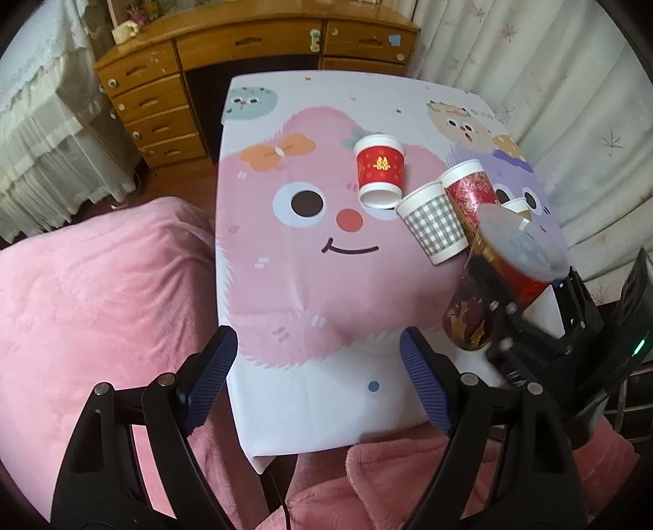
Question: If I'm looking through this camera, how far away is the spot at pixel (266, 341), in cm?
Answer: 27.1 centimetres

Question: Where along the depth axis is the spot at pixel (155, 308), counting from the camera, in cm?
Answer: 39.9 centimetres

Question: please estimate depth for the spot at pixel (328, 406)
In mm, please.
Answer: 251 millimetres

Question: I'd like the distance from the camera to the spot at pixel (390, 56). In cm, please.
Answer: 72.8 centimetres

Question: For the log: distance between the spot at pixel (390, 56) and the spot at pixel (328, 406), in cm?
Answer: 111.8 centimetres

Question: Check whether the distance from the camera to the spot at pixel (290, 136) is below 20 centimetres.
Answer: no

